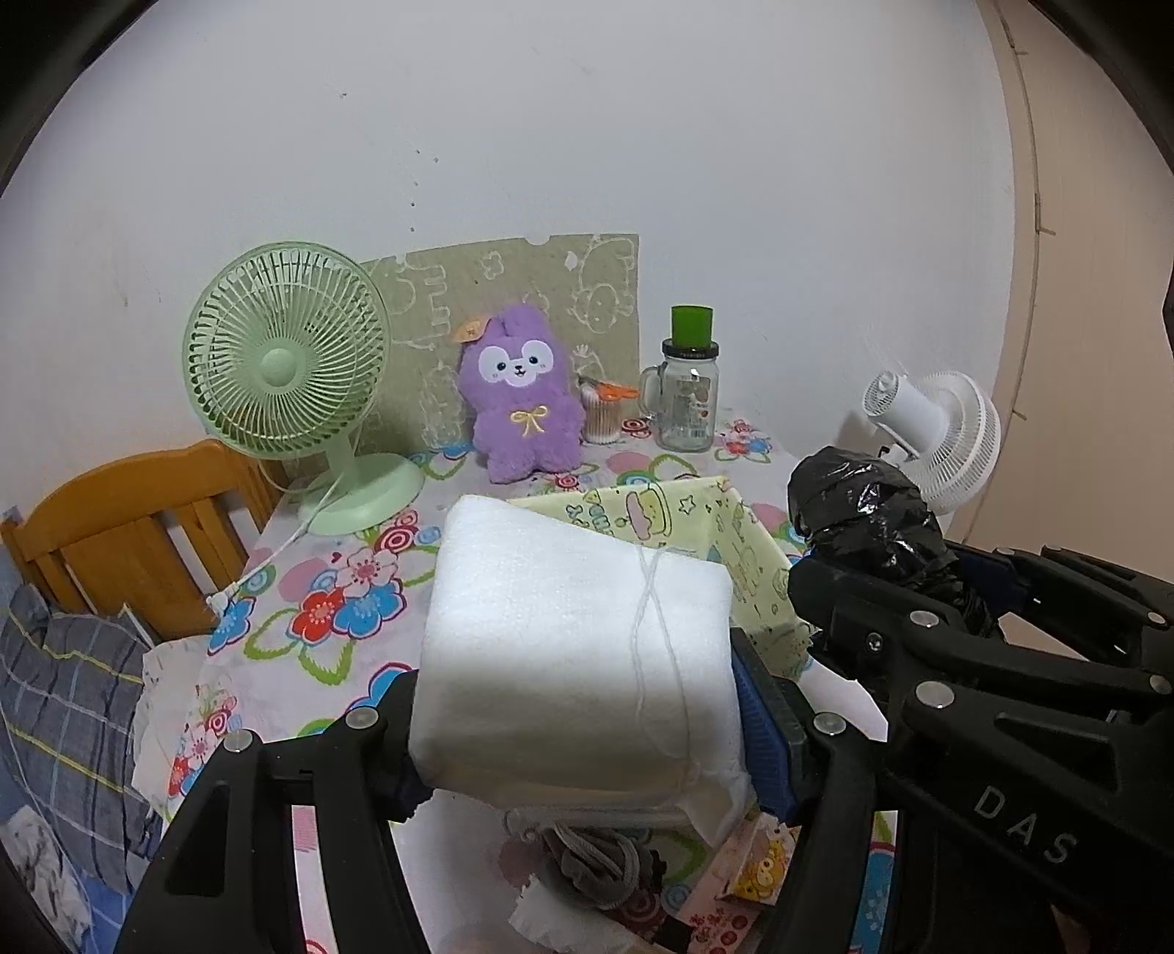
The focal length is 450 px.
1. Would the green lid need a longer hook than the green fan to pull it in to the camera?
yes
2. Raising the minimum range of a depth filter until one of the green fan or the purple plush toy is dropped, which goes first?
the green fan
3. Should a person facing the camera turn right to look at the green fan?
yes
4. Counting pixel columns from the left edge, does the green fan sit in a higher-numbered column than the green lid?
no
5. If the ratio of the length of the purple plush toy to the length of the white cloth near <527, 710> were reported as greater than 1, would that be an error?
no
